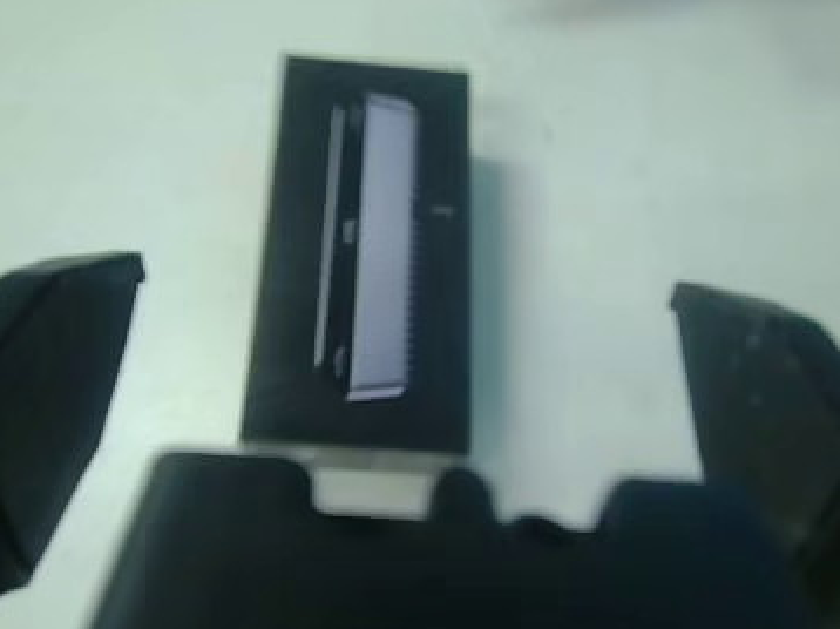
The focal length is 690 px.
[request] I need the width of the shallow black box.
[reply] 59 mm.
[request] depth of the shallow black box
[reply] 189 mm.
